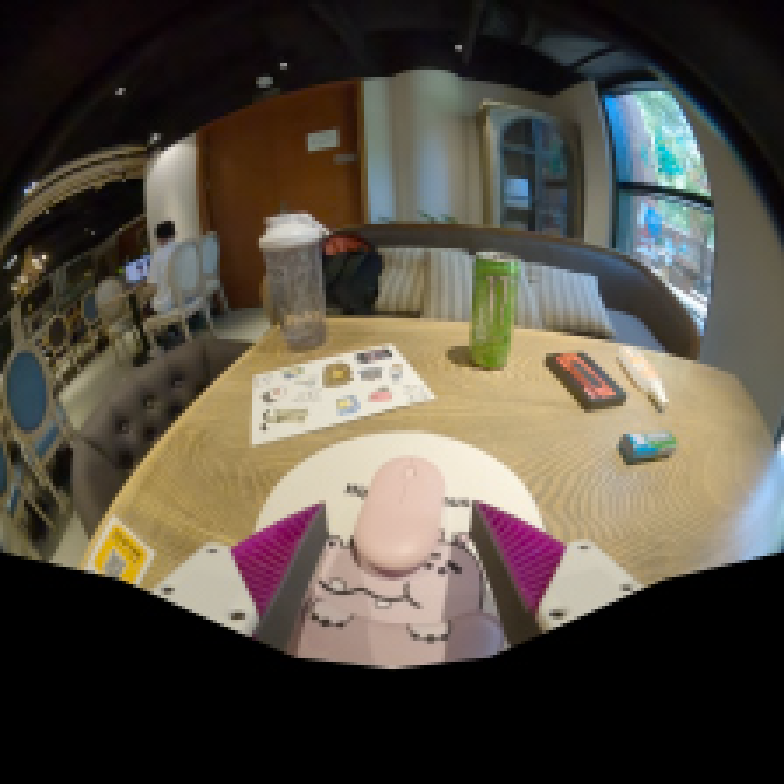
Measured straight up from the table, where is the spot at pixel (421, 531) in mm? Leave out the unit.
24
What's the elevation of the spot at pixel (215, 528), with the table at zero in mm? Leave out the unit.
0
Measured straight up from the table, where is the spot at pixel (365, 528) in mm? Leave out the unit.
24
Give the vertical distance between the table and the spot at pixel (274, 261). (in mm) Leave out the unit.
151
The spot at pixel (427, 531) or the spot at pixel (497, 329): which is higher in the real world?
spot at pixel (497, 329)
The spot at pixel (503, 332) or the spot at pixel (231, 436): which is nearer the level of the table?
spot at pixel (231, 436)
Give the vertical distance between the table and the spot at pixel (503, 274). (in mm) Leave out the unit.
134
